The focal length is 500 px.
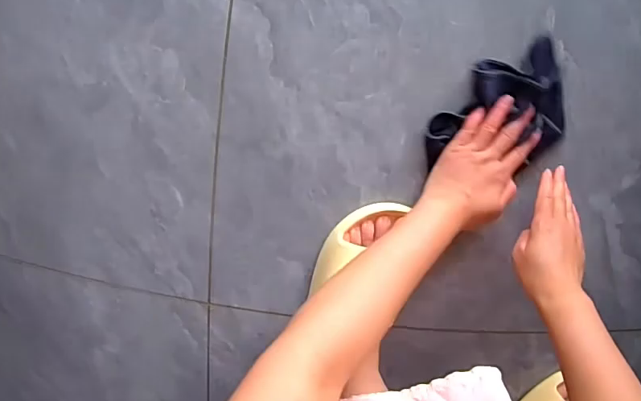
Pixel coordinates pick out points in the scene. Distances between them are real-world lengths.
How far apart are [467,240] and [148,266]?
1.300 feet

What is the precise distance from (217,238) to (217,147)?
11.1 centimetres

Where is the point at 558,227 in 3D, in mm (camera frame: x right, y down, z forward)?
(233, 32, 449)

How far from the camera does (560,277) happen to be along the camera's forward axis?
423mm

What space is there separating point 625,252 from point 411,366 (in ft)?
1.088

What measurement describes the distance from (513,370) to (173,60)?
608mm

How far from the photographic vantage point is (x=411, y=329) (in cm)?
62.8

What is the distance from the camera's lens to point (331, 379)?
34.1 centimetres

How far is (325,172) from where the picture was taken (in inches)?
21.62

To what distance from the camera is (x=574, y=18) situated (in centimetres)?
47.6

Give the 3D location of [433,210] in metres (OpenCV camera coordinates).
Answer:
(0.109, 0.011, 0.470)

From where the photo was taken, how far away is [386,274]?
1.302 ft

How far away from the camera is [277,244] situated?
1.908 ft

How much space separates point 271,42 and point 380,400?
0.365 metres

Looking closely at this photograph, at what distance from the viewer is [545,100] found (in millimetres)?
501

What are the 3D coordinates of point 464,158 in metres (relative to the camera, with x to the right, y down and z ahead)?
(0.151, -0.043, 0.505)

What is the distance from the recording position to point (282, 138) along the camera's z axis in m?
0.539
